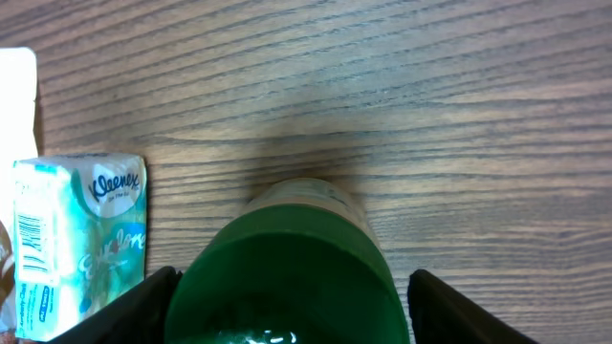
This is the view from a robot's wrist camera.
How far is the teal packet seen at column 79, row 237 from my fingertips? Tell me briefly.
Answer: Right now, the teal packet seen at column 79, row 237 is 9.2cm from the gripper tips.
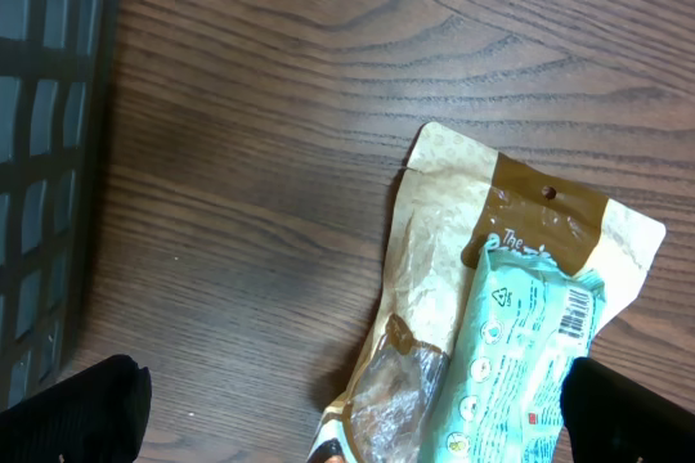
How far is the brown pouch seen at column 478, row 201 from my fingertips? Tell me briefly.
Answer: Right now, the brown pouch seen at column 478, row 201 is 14.5cm from the gripper tips.
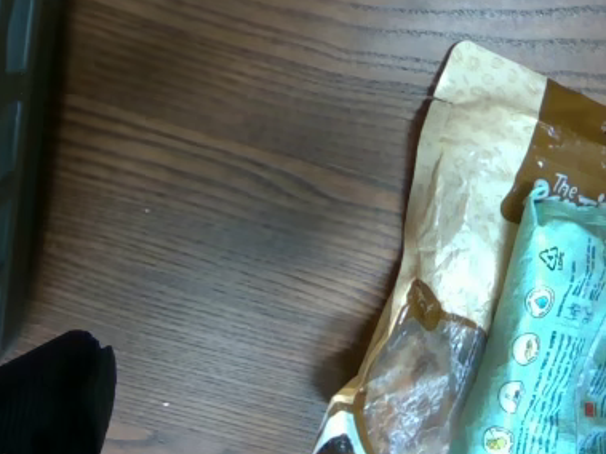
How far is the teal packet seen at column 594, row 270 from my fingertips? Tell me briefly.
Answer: Right now, the teal packet seen at column 594, row 270 is 14.5cm from the gripper tips.
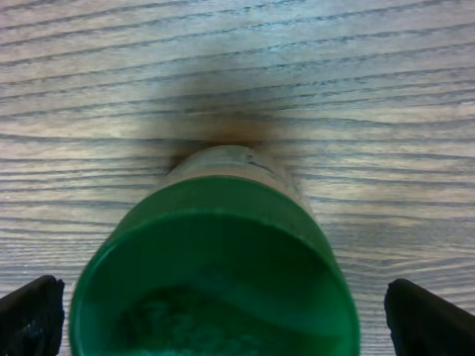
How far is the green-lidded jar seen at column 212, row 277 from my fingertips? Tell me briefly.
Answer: Right now, the green-lidded jar seen at column 212, row 277 is 3.3cm from the gripper tips.
